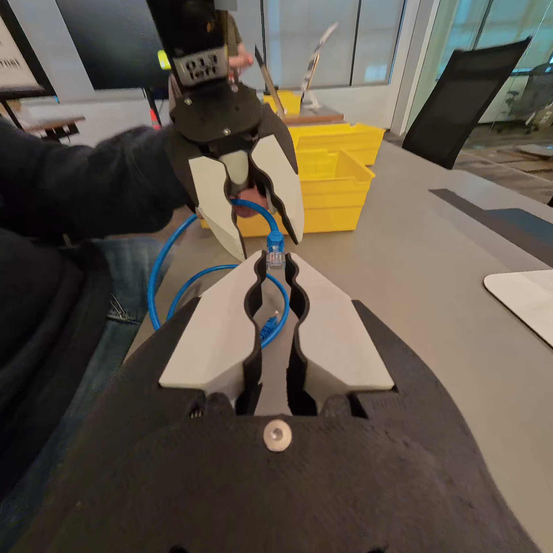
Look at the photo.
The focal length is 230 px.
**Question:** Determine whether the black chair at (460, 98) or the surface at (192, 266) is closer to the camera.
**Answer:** the surface at (192, 266)

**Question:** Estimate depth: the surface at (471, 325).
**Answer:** 26.8 centimetres

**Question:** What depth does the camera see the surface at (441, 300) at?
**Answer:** 29.9 centimetres

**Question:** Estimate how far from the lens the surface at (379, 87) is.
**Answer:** 423.2 centimetres

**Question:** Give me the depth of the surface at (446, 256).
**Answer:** 37.1 centimetres

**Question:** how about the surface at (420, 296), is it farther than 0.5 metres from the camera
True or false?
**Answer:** false

